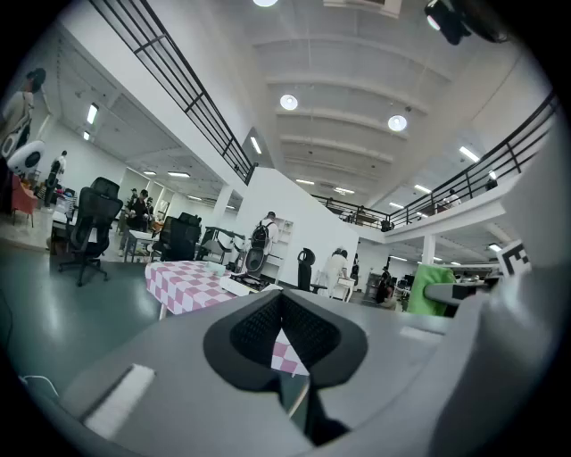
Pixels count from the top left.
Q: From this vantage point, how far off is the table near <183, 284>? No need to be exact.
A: around 59 centimeters
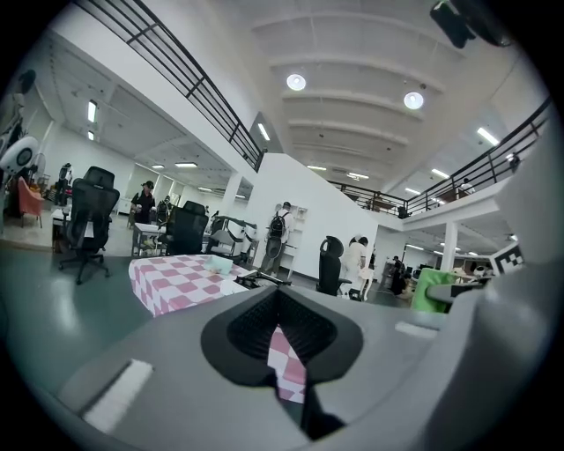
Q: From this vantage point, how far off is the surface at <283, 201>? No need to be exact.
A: around 385 centimeters
